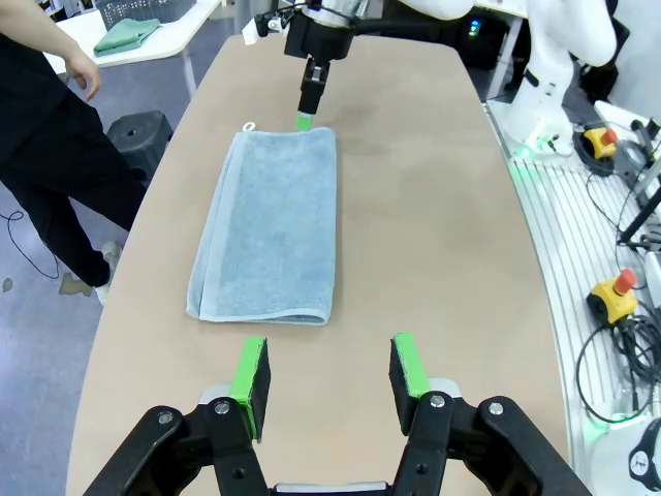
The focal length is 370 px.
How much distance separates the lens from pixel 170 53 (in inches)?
33.20

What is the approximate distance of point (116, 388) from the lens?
37.5cm

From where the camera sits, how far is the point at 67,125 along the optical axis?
0.699 metres

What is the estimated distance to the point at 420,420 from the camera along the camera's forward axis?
0.094 meters

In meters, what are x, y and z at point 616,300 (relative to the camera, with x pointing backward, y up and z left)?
(-0.545, -0.083, -0.531)

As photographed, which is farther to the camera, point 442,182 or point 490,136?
point 490,136

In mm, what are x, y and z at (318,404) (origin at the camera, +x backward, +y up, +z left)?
(-382, -161, 11)

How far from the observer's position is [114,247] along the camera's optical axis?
1.389m

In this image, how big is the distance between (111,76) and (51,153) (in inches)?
91.34

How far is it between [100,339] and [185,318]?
12.1 centimetres

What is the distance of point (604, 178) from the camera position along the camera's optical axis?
0.818 m

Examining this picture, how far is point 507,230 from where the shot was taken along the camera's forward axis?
52.0 centimetres

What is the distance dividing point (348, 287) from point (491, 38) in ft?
8.008

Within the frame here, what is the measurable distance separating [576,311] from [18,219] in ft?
8.190

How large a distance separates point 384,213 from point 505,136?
0.542 m

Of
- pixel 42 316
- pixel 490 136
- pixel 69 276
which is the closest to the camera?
pixel 490 136

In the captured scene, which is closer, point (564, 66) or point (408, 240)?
point (408, 240)

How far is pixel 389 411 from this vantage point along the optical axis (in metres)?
0.379

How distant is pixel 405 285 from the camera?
0.465 meters

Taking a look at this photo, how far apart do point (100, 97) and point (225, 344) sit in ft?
8.869

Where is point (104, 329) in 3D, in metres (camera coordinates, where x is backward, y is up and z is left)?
(-0.415, -0.095, 0.288)

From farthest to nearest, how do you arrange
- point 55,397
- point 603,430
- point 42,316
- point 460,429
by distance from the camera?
point 42,316 > point 55,397 > point 603,430 > point 460,429

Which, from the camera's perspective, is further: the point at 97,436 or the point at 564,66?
the point at 564,66
